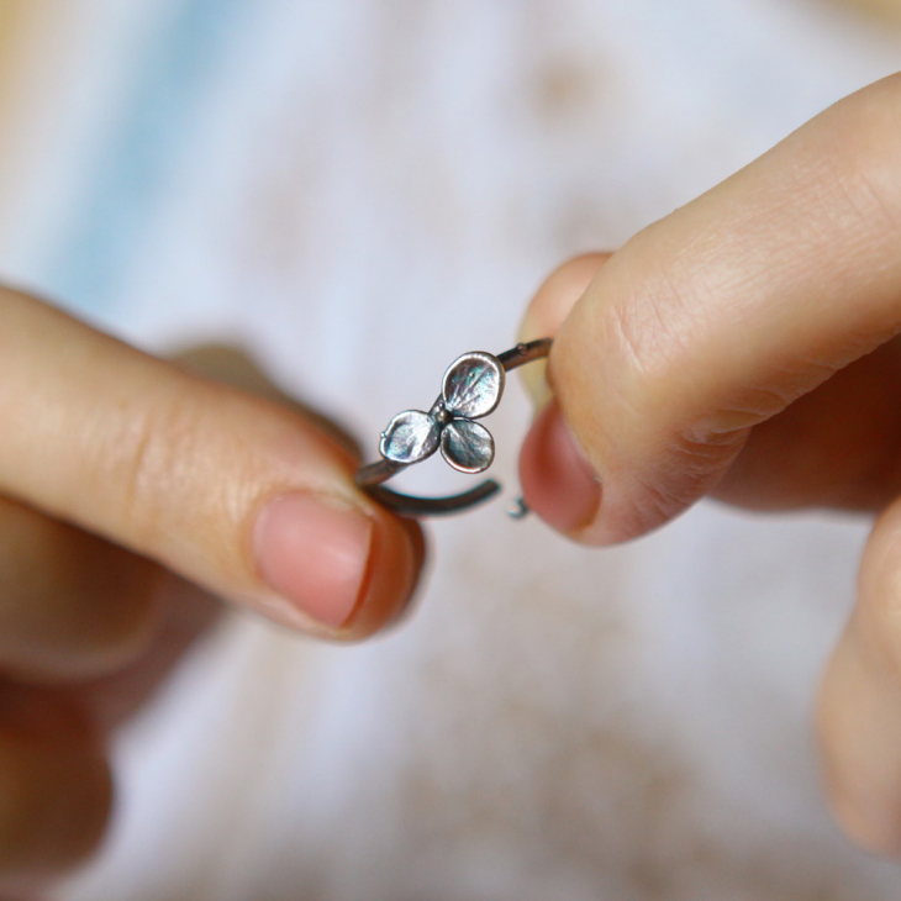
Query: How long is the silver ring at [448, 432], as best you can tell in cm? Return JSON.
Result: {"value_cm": 1.9}
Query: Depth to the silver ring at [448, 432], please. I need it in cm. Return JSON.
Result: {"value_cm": 11.0}
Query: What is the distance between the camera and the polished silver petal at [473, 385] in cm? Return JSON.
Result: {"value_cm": 10.9}
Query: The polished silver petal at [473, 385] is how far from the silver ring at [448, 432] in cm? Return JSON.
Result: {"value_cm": 0.4}
